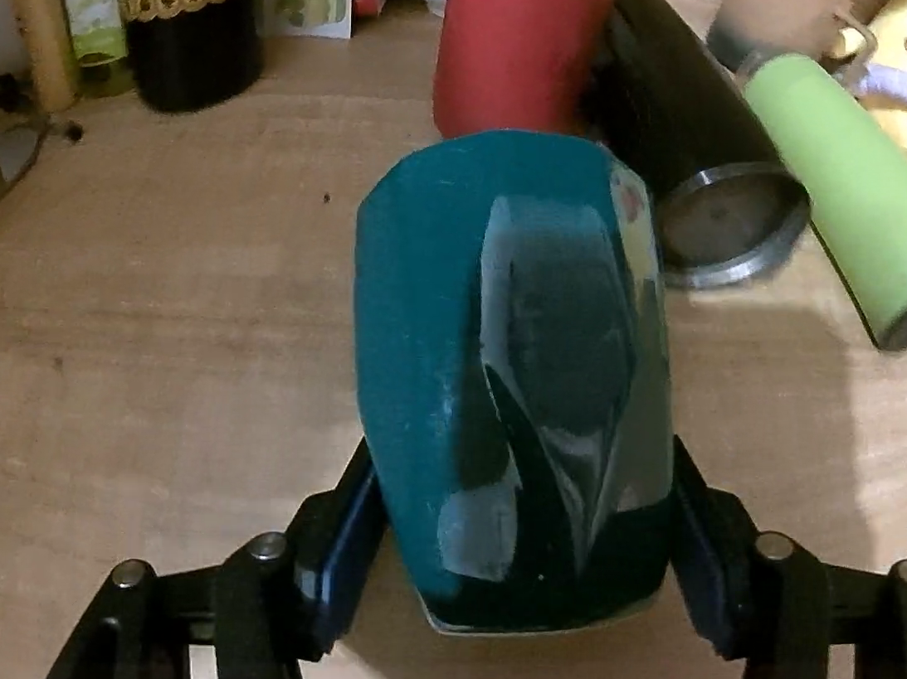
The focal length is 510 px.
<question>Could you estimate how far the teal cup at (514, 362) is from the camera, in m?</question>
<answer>0.079</answer>
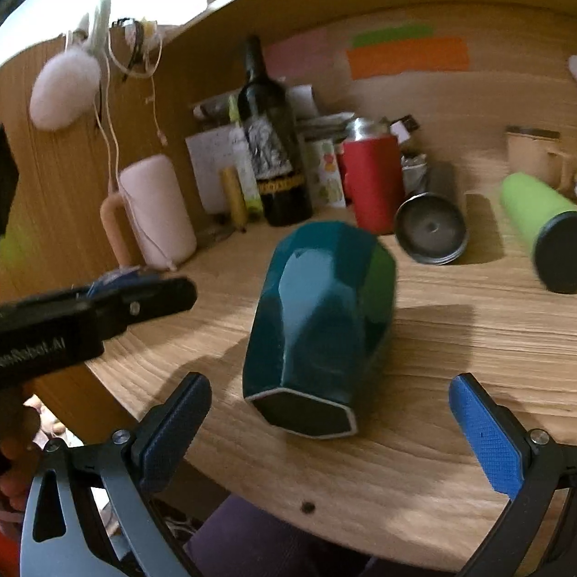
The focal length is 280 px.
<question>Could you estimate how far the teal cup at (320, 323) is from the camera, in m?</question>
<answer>0.105</answer>
